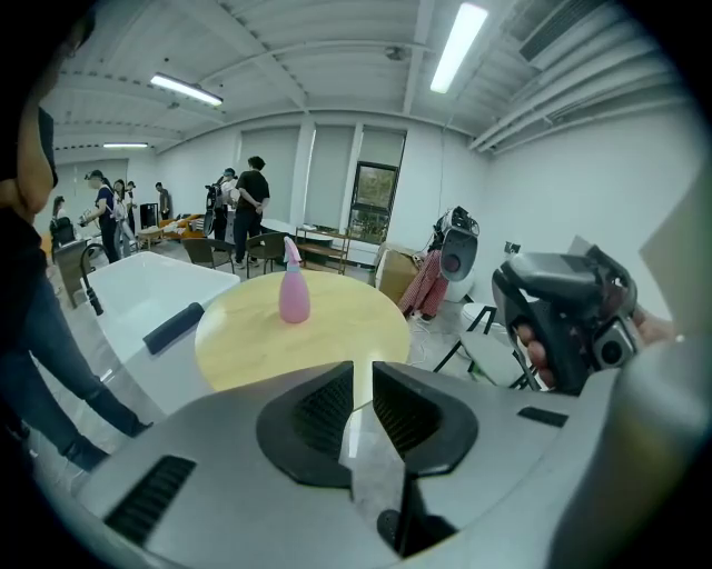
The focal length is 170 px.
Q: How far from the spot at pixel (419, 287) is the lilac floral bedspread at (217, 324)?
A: Lilac floral bedspread not found
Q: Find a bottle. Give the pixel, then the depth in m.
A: (295, 292), 0.37 m
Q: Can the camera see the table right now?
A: Yes
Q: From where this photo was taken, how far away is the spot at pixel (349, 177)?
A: About 2.50 m
